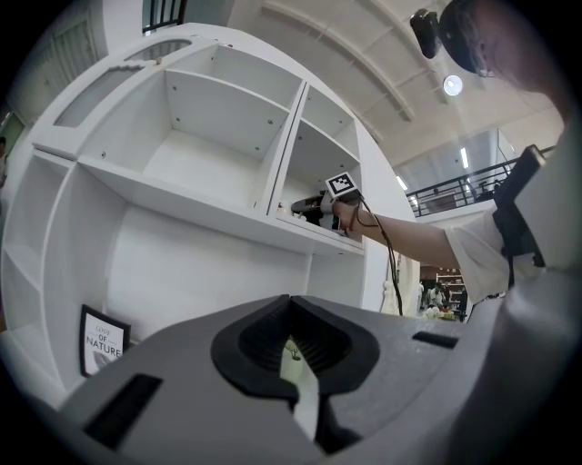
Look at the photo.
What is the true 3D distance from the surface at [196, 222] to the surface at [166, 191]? The vector from the surface at [196, 222] to the surface at [166, 191] has a length of 21 centimeters.
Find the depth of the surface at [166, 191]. Looking through the camera, the surface at [166, 191] is about 16 centimeters away.
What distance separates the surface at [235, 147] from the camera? The camera is separated from the surface at [235, 147] by 46 centimeters.
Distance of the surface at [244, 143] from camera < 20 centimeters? No.
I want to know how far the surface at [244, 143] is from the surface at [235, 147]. The 3D distance between the surface at [244, 143] and the surface at [235, 147] comes to 4 centimeters.
